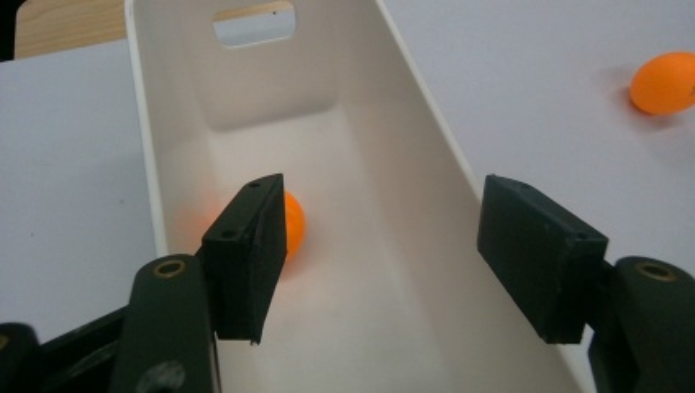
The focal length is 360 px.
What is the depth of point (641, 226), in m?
0.214
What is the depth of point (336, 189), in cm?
21.3
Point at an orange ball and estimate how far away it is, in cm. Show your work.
Location: (663, 89)
Opposite edges: (662, 54), (662, 113)
Span in pixels = 113 - 54 = 59 px
Physical span ~ 3.8 cm
Depth = focal length * physical span / span in pixels = 360 * 3.8 / 59 = 23.2 cm
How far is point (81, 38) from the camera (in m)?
0.280
